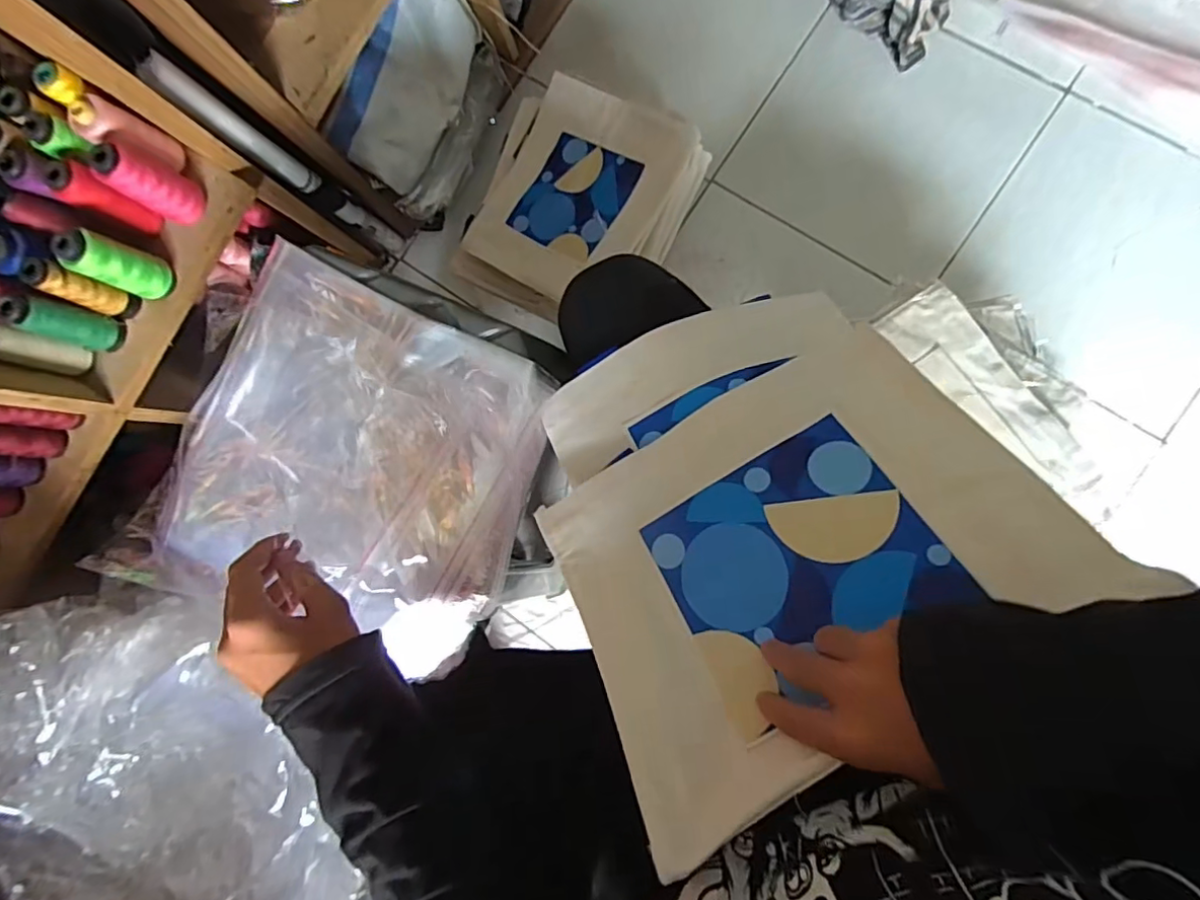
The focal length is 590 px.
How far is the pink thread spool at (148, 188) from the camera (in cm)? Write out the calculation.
Endpoints: (93, 149), (203, 215)
True size ~ 14.5 cm
Size in pixels = sqrt((203 - 93)**2 + (215 - 149)**2) = 128 px
Depth = focal length * true size / size in pixels = 590 * 14.5 / 128 = 66.8 cm
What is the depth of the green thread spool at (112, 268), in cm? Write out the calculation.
Endpoints: (50, 239), (174, 287)
True size ~ 14.8 cm
Size in pixels = sqrt((174 - 50)**2 + (287 - 239)**2) = 133 px
Depth = focal length * true size / size in pixels = 590 * 14.8 / 133 = 65.7 cm
